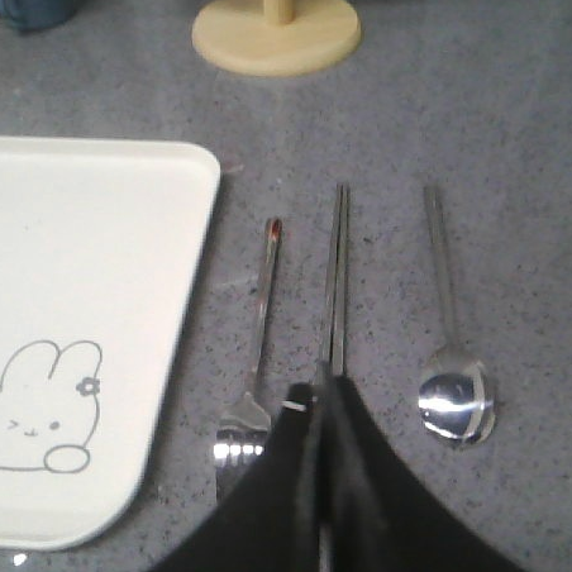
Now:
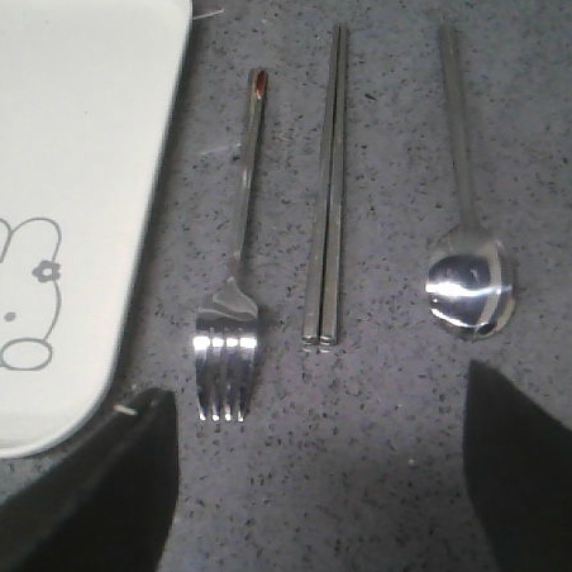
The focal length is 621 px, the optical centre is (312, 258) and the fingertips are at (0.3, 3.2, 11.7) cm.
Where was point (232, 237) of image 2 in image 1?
[249, 357]
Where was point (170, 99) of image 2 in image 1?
[200, 242]
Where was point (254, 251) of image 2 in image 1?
[268, 369]
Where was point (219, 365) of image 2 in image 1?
[236, 468]
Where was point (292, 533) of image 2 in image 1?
out of view
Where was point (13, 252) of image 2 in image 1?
[60, 370]
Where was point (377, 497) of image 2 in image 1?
out of view
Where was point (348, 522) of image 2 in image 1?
out of view
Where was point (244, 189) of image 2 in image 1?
[260, 316]
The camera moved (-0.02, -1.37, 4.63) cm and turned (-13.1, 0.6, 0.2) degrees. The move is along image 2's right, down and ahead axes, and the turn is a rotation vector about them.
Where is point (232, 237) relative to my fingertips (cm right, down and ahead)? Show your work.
Same point in image 1: (249, 357)
Lens distortion: small
Corrected for the turn = (249, 357) rotated by (13.1, -0.6, -0.2) degrees = (243, 214)
Disparity in y = 214 - 237 = -23 px
Pixels from centre = 214 - 258 = -44 px
Depth = (focal length * move down - pixels from centre * move ahead) / disparity = (621 * (-1.37) - (-44) * 4.63) / (-23) = (-850.77 - (-203.72)) / (-23) = -647.05 / (-23) = 28.1 cm
Right of the camera = (x - centre x) * depth / focal length = (232 - 312) * 28.1 / 621 = -3.6 cm
Down from the camera = (y - centre y) * depth / focal length = (237 - 258) * 28.1 / 621 = -1.0 cm
Offset = (right, down, depth) - fingertips = (-3.6, -1.0, 28.1) - (0.3, 3.2, 11.7) = (-3.9, -4.2, 16.4) cm
Between the fingers? no
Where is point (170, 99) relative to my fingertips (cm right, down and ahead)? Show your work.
Same point in image 1: (200, 242)
Lens distortion: small
Corrected for the turn = (200, 242) rotated by (13.1, -0.6, -0.2) degrees = (189, 97)
Disparity in x = 189 - 170 = 19 px
Pixels from centre = 189 - 312 = -123 px
Depth = (focal length * move right - pixels from centre * move ahead) / disparity = (621 * (-0.02) - (-123) * 4.63) / 19 = (-12.42 - (-569.49)) / 19 = 557.07 / 19 = 29.3 cm
Right of the camera = (x - centre x) * depth / focal length = (170 - 312) * 29.3 / 621 = -6.7 cm
Down from the camera = (y - centre y) * depth / focal length = (99 - 258) * 29.3 / 621 = -7.5 cm
Offset = (right, down, depth) - fingertips = (-6.7, -7.5, 29.3) - (0.3, 3.2, 11.7) = (-7.0, -10.7, 17.6) cm
Between the fingers? no
